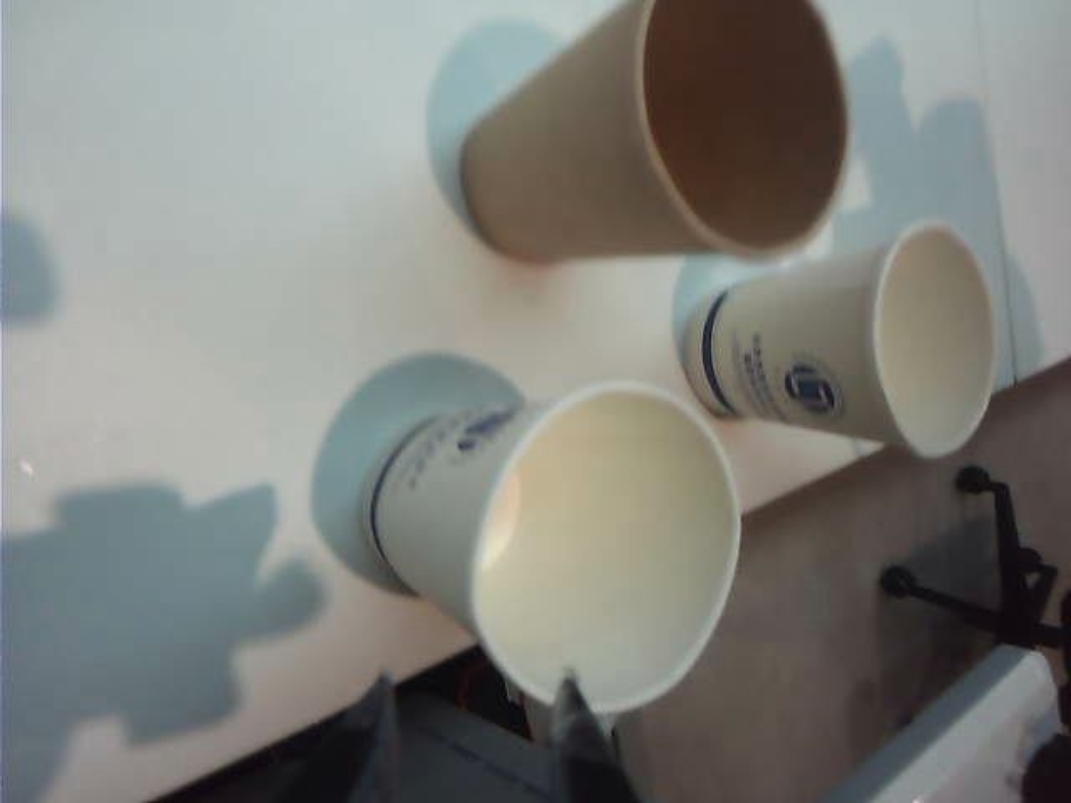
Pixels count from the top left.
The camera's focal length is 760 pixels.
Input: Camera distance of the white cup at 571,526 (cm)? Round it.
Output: about 22cm
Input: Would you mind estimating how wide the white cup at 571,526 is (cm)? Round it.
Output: about 8cm
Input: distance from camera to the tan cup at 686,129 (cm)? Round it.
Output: about 22cm
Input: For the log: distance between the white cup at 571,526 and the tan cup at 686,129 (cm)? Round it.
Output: about 12cm
